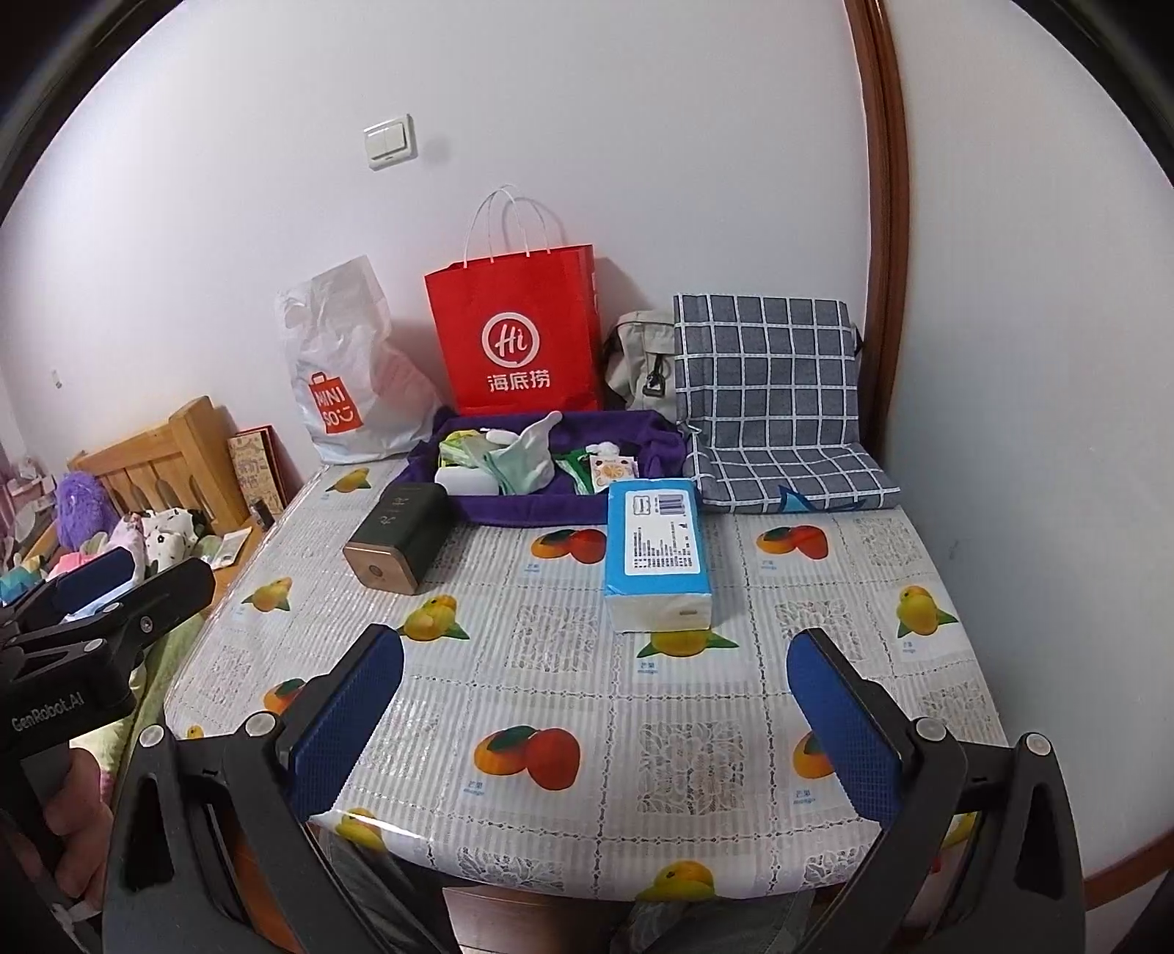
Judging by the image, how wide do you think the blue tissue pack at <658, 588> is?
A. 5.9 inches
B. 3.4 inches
B
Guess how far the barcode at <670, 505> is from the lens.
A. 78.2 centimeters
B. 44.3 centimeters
B
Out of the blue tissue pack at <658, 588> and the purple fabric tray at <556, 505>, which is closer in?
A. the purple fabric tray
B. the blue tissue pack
B
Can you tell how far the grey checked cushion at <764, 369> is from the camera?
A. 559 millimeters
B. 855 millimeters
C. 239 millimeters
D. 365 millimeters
A
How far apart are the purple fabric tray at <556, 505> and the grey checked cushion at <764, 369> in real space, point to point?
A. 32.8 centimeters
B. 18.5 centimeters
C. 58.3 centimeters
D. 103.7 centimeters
A
